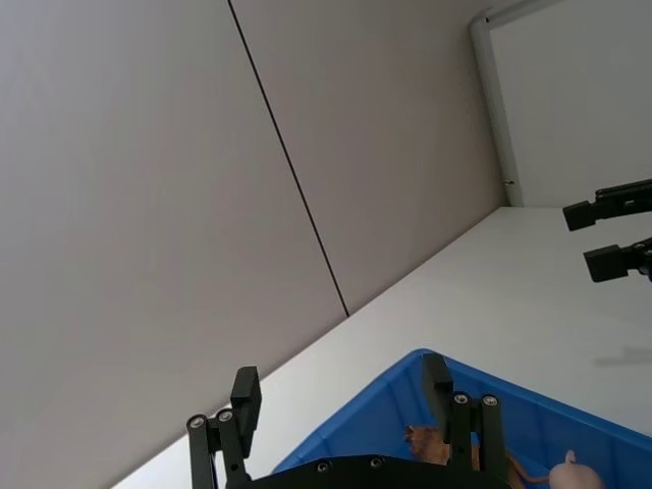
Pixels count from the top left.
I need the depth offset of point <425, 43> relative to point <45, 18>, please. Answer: by 27.9 cm
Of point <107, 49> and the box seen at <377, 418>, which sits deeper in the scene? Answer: Farther: point <107, 49>
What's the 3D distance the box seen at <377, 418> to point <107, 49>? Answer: approx 45.5 cm
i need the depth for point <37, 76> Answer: Point <37, 76> sits about 38.8 cm away.
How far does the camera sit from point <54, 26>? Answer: Close to 39.3 cm.
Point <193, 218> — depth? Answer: 48.2 cm, roughly.
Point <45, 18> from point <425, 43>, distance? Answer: Around 53.2 cm.
